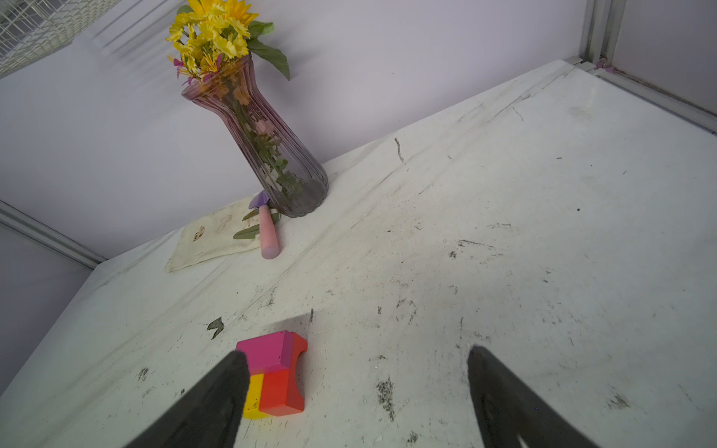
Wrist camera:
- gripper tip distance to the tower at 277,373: 0.181 meters
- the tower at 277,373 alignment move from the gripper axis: left by 0.070 meters and down by 0.141 meters
